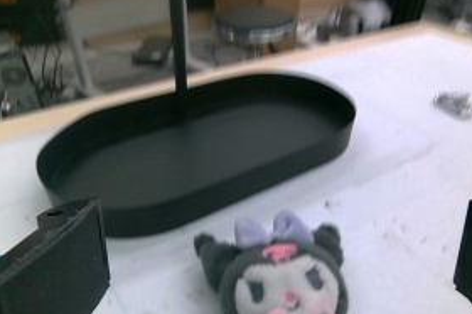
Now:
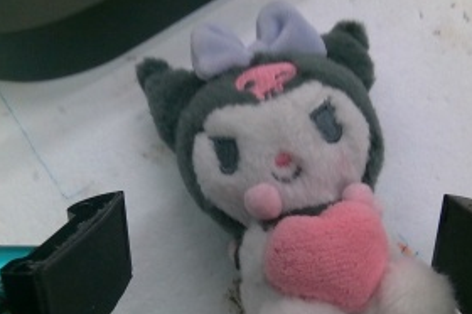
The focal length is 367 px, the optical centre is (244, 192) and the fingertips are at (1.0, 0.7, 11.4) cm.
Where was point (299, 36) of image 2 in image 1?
[298, 231]
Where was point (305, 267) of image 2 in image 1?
out of view
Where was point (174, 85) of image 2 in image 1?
[221, 251]
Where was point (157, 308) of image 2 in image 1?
out of view
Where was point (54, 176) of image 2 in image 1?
[123, 304]
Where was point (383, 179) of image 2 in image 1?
out of view
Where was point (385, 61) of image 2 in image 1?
[352, 251]
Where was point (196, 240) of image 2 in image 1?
out of view
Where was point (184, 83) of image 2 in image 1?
[228, 250]
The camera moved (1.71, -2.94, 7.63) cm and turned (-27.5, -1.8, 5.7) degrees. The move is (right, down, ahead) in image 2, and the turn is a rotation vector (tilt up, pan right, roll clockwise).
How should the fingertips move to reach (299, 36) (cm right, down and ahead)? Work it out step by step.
Match in image 1: (298, 231)
Lens distortion: small, but the point shifts too little to triangulate reliably
Depth ≈ 12.1 cm
Right of the camera = (x − centre x) × depth ÷ focal length = (299 − 244) × 12.1 ÷ 367 = 1.8 cm
Down from the camera = (y − centre y) × depth ÷ focal length = (36 − 192) × 12.1 ÷ 367 = -5.1 cm
From the fingertips = (right, down, depth) − fingertips = (1.8, -5.1, 12.1) − (1.0, 0.7, 11.4) = (0.8, -5.8, 0.7) cm
If I closed now, would that point be between the fingertips? no
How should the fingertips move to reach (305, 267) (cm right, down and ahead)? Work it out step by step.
Match in image 1: out of view, so can't triangulate
Depth ≈ 8.2 cm
Right of the camera = (x − centre x) × depth ÷ focal length = (305 − 244) × 8.2 ÷ 367 = 1.4 cm
Down from the camera = (y − centre y) × depth ÷ focal length = (267 − 192) × 8.2 ÷ 367 = 1.7 cm
From the fingertips = (right, down, depth) − fingertips = (1.4, 1.7, 8.2) − (1.0, 0.7, 11.4) = (0.4, 1.0, -3.2) cm
If I closed now, would that point be between the fingertips? maybe
